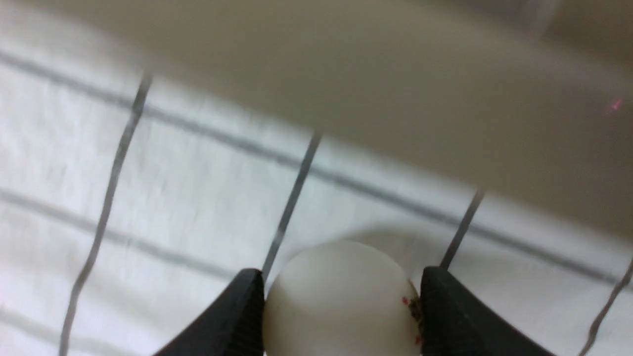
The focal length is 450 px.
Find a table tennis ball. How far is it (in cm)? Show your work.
Position in the image: (337, 314)
Edge pixels: (267, 298), (411, 298)
Span in pixels = 411 - 267 = 144 px
Real span ≈ 3.2 cm
Depth = focal length * real span / span in pixels = 450 * 3.2 / 144 = 10.0 cm
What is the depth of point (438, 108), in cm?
12.1
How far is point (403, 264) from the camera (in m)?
0.129
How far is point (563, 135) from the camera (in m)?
0.122
